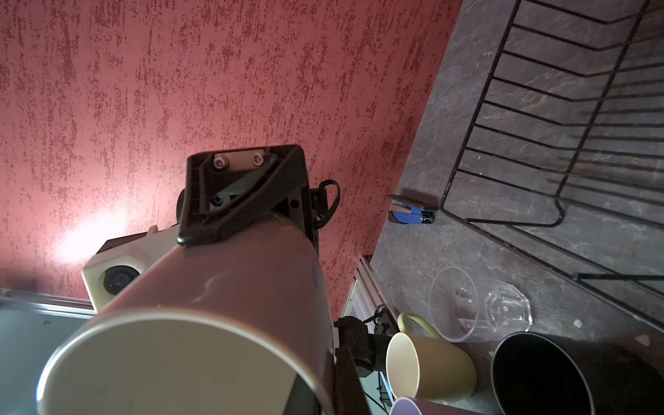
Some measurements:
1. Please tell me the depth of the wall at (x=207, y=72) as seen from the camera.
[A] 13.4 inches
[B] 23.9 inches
B
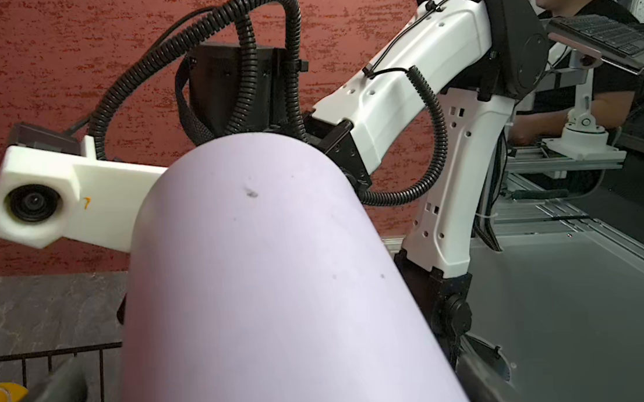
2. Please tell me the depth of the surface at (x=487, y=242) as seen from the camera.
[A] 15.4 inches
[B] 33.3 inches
B
